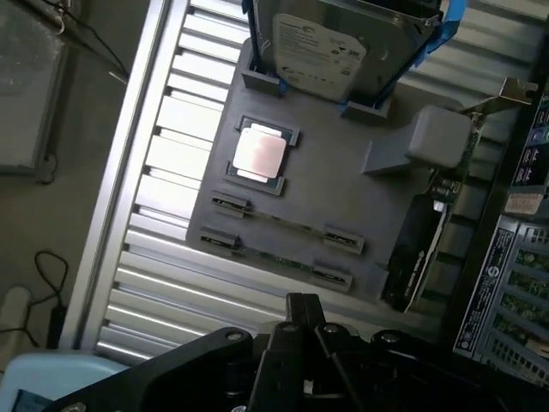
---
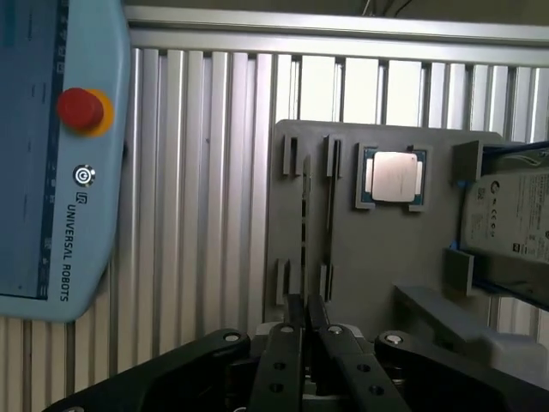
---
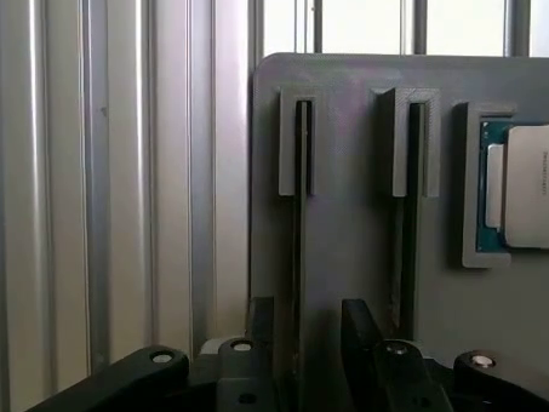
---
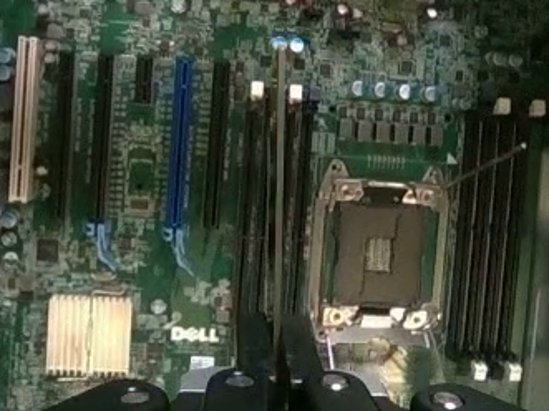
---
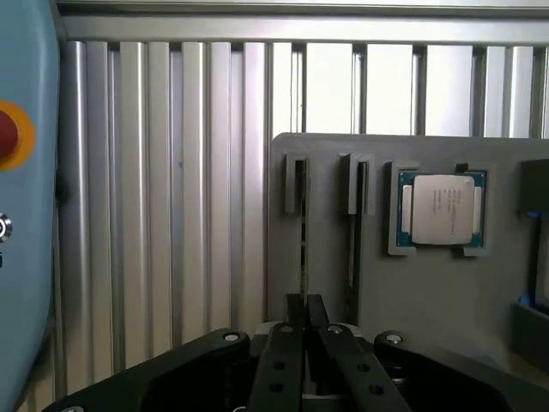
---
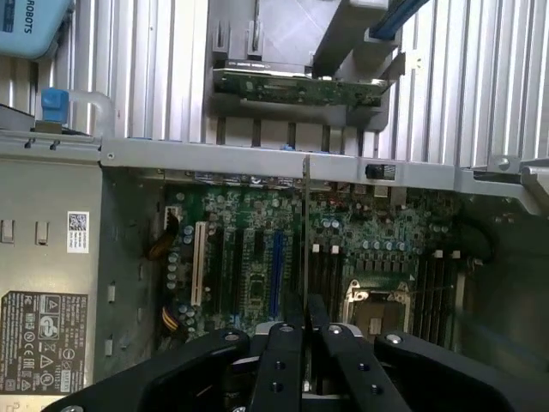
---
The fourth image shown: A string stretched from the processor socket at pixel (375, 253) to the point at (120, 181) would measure 14.9 centimeters.
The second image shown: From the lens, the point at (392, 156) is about 28.7 centimeters away.
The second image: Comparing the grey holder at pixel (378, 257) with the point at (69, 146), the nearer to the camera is the point at (69, 146).
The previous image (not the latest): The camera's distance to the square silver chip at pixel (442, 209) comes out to 20.2 centimeters.
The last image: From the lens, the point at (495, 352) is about 32.4 centimeters away.
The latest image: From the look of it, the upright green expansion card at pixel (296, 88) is 31.8 centimeters from the camera.
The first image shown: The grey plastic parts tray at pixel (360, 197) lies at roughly 32.0 centimeters from the camera.
